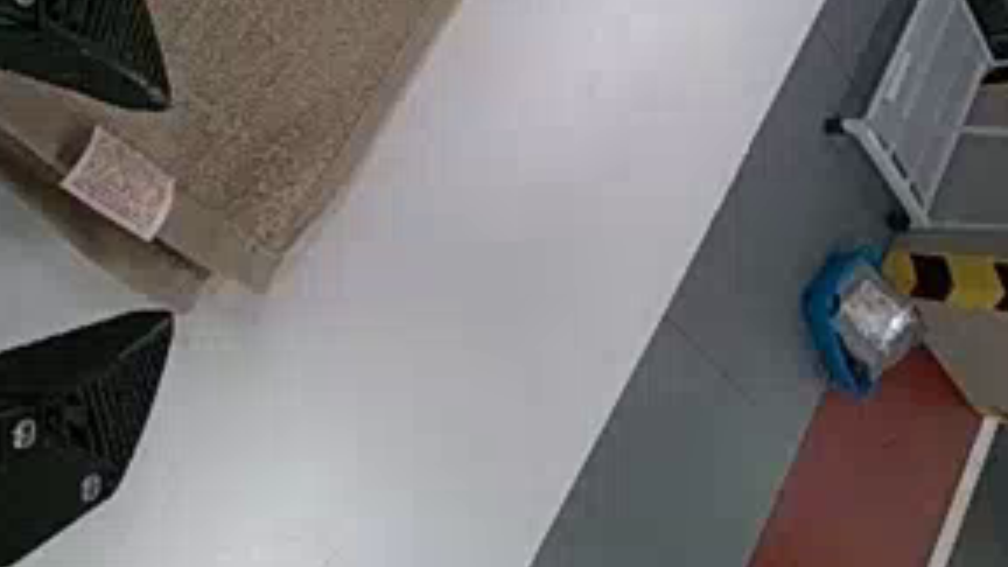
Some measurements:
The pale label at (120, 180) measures 2.6 centimetres across.
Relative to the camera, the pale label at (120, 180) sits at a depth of 20.0 centimetres.
